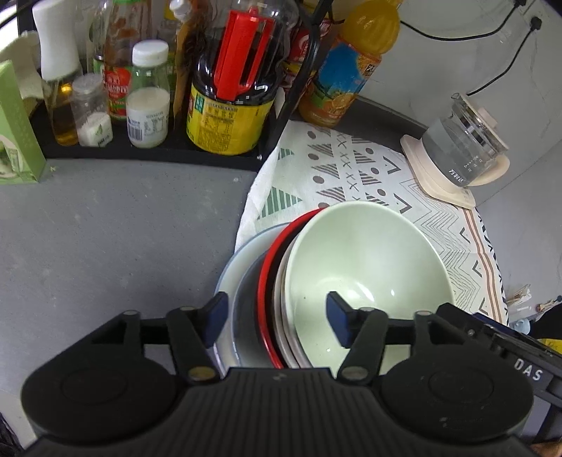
point <413, 64> distance from lens (centimeters): 37.9
point <298, 124> vs point <181, 189> farther: point <298, 124>
point <142, 122>–point <413, 64> distance (centimeters): 48.2
foreground pick, point <142, 122> vs point <187, 136>: point <142, 122>
distance camera to point <106, 103> (centimeters): 22.1
point <257, 224> distance from viewpoint (centimeters): 29.3
dist point <181, 189> to point <298, 124> (centimeters): 22.0
